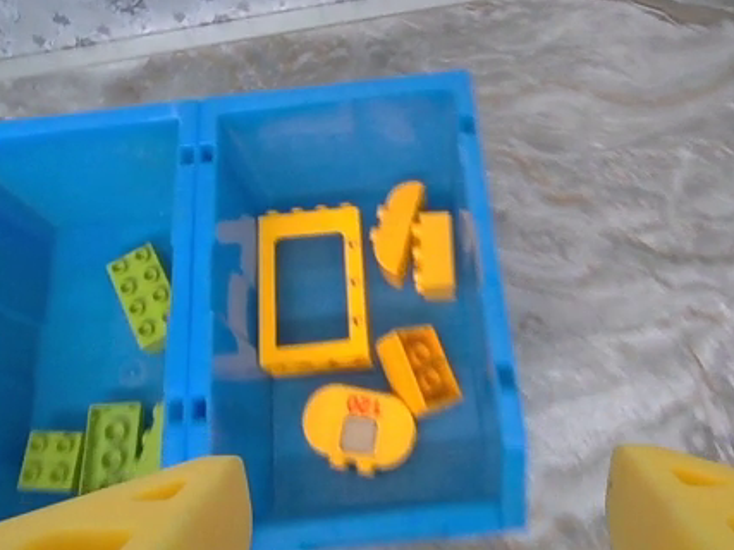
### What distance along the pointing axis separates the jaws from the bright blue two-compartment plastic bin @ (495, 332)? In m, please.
0.195 m

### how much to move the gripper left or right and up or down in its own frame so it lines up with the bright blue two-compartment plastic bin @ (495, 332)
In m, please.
0.035 m right, then 0.107 m down

